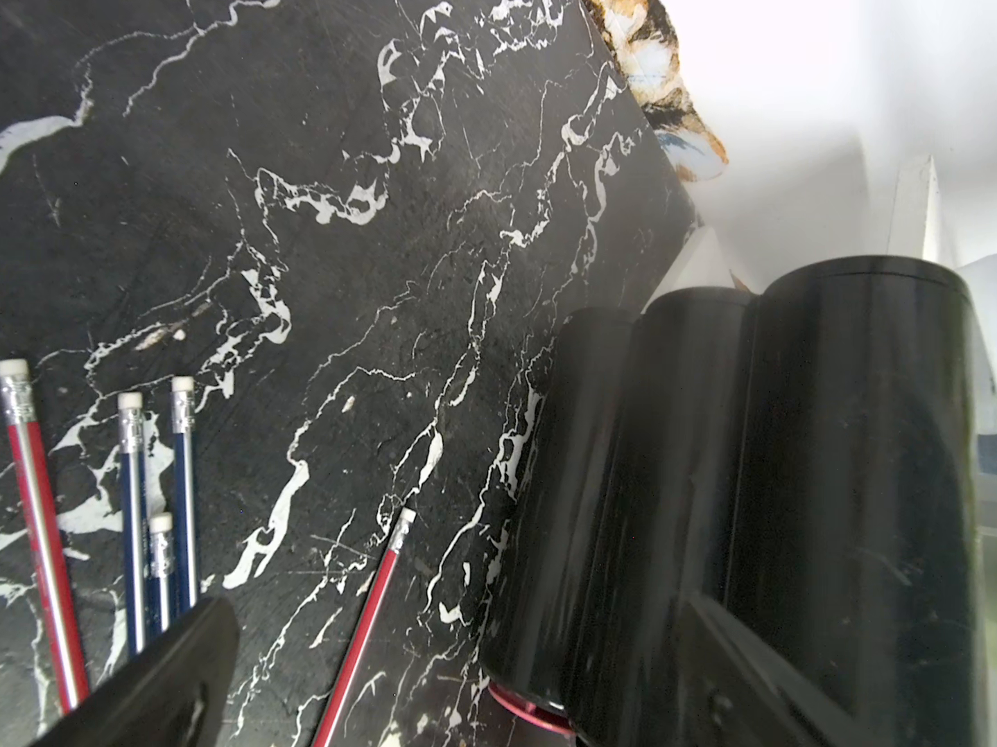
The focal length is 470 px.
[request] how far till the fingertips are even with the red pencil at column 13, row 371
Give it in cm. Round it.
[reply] 7 cm.
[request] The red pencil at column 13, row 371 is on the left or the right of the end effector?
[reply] Left.
